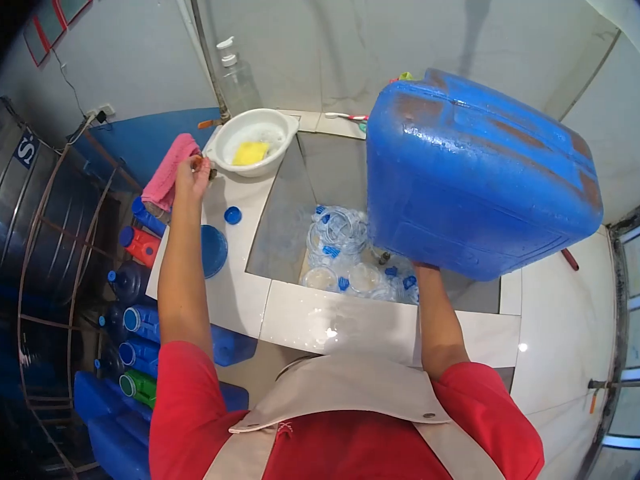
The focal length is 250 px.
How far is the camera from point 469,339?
435 millimetres

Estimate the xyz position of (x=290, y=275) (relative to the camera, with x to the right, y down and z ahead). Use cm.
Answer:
(-11.0, 13.0, 90.3)

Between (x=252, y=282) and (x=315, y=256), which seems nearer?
(x=252, y=282)

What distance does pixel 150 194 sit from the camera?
15.74 inches

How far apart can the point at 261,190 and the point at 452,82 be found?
47.6cm

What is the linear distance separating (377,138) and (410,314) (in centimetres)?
38.5

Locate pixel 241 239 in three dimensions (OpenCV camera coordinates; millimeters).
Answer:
(-178, -1, 540)

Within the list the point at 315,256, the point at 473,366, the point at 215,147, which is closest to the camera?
the point at 473,366

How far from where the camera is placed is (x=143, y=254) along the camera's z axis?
1.048 metres

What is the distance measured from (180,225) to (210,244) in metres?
0.175

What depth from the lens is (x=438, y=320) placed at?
38.2cm

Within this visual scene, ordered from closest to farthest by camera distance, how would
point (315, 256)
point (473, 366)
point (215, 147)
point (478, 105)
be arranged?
point (478, 105) < point (473, 366) < point (215, 147) < point (315, 256)

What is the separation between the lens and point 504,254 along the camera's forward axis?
11.18 inches

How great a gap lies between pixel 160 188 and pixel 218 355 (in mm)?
776

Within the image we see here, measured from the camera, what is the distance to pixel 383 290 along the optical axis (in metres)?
0.857

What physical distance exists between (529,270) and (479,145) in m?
0.508

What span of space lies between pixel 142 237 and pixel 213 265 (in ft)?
3.047

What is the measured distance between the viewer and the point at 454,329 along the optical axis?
14.27 inches

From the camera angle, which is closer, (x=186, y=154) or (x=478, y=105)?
(x=478, y=105)

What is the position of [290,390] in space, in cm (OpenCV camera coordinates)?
(-4.0, 18.2, 25.7)

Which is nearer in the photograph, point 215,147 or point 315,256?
point 215,147

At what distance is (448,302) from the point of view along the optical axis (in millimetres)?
405

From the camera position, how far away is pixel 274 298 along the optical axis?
49.4 cm
